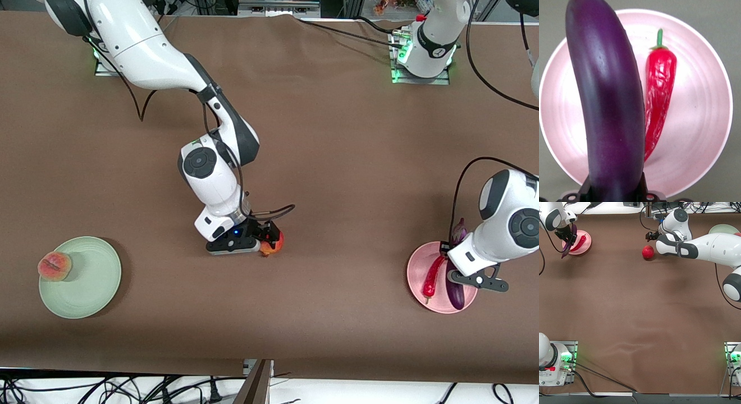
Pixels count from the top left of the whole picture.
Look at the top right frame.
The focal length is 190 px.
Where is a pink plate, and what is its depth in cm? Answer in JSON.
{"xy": [699, 133], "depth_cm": 20.5}
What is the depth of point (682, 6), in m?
0.198
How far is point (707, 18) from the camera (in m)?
0.197
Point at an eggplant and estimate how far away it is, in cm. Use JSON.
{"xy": [609, 113], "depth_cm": 10.6}
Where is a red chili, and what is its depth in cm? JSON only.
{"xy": [658, 101], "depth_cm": 18.4}
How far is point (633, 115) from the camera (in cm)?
11.0
